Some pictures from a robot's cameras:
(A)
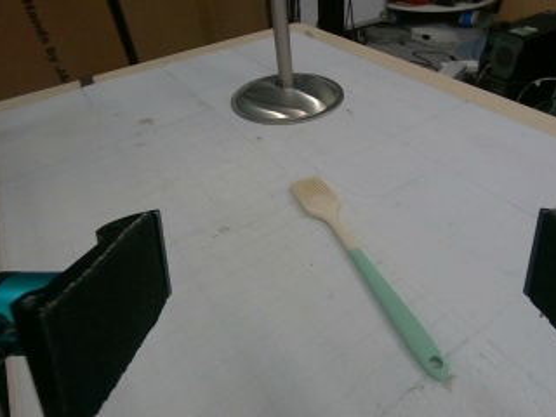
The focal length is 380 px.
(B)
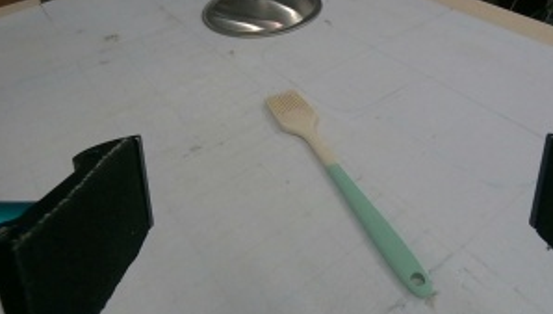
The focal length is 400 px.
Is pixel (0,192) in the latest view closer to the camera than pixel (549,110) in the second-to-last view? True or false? true
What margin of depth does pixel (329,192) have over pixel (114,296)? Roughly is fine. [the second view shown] approximately 4 cm
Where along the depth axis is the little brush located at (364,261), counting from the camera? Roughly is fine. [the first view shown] approximately 27 cm
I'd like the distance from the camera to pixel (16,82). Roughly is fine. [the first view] approximately 178 cm
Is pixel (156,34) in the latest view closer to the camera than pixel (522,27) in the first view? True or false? true
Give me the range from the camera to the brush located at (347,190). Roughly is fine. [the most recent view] approximately 27 cm
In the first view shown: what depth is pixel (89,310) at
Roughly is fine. approximately 6 cm
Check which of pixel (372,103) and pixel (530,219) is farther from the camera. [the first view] pixel (372,103)
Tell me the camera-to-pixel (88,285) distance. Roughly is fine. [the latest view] approximately 7 cm
